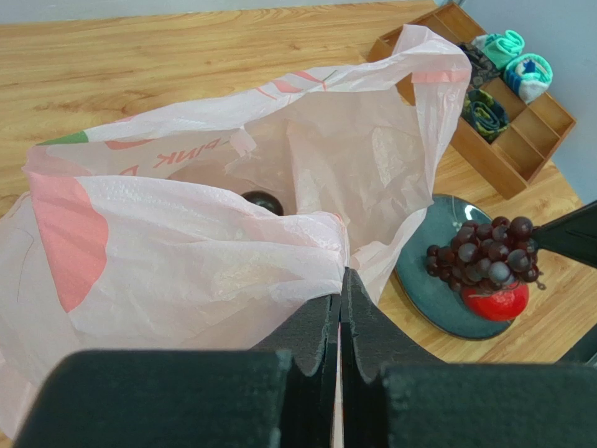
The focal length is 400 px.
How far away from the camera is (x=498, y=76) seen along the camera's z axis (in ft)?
2.29

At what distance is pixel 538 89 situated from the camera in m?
0.67

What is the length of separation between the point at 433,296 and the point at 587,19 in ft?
1.94

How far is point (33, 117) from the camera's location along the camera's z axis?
485 mm

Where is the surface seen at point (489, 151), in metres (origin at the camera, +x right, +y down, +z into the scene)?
(0.308, -0.117, 0.622)

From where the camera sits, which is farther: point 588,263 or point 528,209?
point 528,209

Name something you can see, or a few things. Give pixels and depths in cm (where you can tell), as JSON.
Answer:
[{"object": "dark ball", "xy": [263, 200]}, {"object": "grapes", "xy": [486, 252], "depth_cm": 39.7}]

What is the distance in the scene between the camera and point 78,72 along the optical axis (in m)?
0.53

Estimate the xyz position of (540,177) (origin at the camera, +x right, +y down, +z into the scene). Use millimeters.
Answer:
(446, -87, 700)

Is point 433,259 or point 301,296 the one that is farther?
point 433,259

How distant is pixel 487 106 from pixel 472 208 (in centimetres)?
19.7

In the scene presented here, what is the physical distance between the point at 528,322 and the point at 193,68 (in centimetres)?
59.9

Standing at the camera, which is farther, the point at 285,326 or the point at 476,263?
the point at 476,263

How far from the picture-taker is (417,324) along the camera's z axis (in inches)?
19.66

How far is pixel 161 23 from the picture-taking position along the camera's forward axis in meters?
0.60

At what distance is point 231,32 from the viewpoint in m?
0.63

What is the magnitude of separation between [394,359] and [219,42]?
0.63 metres

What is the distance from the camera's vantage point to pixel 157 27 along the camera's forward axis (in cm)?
59.4
